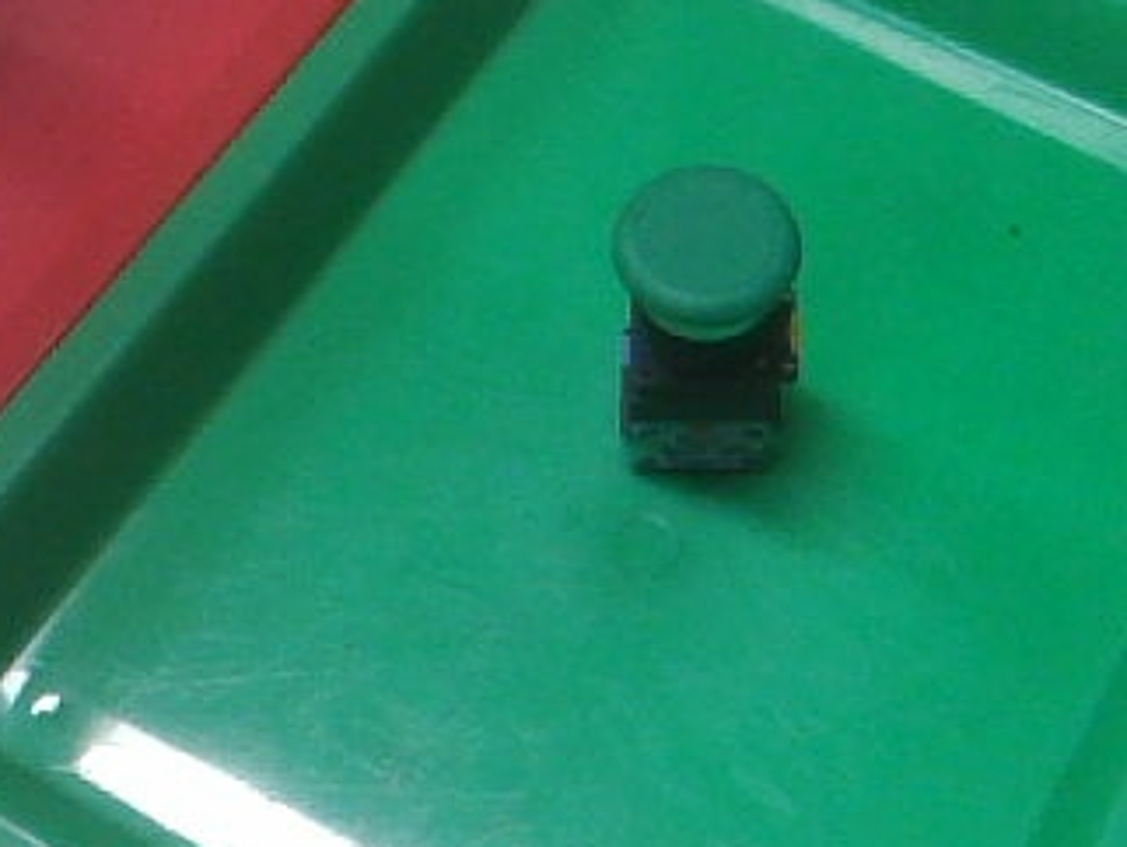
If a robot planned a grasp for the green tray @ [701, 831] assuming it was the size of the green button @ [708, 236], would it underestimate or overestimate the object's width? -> Underestimate
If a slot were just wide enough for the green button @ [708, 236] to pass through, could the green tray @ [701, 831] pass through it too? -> No
